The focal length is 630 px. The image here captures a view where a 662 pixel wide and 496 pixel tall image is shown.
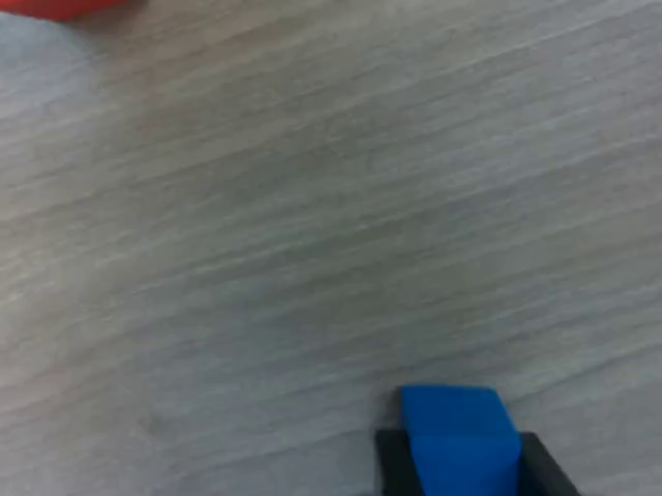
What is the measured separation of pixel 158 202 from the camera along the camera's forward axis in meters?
0.160

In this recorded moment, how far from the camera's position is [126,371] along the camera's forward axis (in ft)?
0.566

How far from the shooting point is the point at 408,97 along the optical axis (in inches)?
5.99

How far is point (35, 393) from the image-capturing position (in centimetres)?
17.5

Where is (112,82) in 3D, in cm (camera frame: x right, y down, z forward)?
(-5.2, -4.0, 15.3)

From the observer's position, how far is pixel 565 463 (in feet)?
0.577

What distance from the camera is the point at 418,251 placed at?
16.2 cm

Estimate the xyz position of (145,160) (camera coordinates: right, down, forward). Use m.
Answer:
(-0.046, -0.022, 0.158)

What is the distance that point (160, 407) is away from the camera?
175 millimetres

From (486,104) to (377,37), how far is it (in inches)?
1.21

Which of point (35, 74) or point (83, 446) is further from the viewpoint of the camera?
point (83, 446)

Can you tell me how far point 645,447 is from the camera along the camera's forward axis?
0.572ft

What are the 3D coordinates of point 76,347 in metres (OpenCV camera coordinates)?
(-0.068, 0.026, 0.171)

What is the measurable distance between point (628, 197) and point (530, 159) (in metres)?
0.026

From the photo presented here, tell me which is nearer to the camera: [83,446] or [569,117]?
[569,117]

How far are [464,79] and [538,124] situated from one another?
0.069 feet

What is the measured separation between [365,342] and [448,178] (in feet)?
0.159

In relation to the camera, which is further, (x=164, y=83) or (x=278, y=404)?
(x=278, y=404)

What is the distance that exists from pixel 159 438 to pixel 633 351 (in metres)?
0.130

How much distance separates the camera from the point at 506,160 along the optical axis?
0.155 meters

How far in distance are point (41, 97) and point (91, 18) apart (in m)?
0.023
